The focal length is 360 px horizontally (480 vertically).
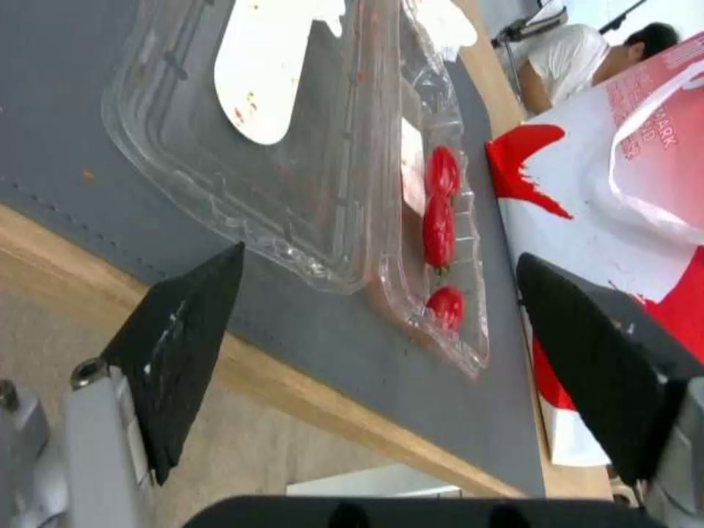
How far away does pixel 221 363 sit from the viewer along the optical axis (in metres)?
0.123

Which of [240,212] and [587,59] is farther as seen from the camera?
[587,59]

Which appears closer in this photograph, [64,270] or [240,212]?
[64,270]

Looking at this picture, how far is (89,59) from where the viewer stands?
10.3cm

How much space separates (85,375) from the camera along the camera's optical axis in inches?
2.82

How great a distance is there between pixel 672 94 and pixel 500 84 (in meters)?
0.429

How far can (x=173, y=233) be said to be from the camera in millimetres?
109

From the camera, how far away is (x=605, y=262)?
30.9 cm

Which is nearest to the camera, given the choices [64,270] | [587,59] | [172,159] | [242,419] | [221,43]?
[64,270]

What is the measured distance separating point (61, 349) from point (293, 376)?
675 mm

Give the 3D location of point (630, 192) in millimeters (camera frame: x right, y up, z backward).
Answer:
(237, 46, -299)

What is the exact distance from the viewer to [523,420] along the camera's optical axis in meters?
0.311

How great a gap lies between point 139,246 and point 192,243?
0.052 ft

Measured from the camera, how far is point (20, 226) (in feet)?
0.274

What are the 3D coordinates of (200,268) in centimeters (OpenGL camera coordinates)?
(-4.3, -0.1, -10.2)

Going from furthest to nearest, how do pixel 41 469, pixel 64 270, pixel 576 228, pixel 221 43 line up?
pixel 576 228 > pixel 221 43 > pixel 64 270 > pixel 41 469

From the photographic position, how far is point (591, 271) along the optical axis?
31.6cm

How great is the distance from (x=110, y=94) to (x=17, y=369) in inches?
26.26

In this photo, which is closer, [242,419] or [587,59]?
[242,419]

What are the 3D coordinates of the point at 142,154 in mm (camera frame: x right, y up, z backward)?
(-64, 26, -108)

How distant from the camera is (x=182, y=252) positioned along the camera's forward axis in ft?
0.363

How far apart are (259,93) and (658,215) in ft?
0.968

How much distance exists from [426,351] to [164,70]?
16.5 cm
